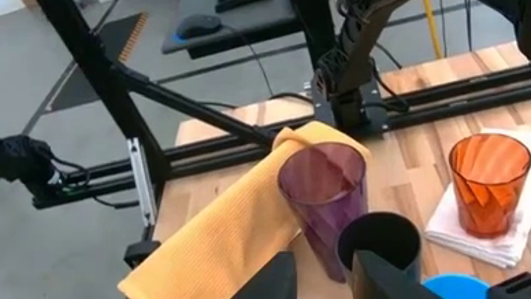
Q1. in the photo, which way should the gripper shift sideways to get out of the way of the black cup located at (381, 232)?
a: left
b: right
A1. a: left

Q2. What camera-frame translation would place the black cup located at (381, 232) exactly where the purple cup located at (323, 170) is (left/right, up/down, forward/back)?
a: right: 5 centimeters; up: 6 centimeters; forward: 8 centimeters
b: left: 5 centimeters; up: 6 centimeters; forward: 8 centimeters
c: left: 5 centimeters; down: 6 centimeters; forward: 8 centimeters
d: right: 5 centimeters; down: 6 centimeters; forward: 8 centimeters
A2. b: left: 5 centimeters; up: 6 centimeters; forward: 8 centimeters

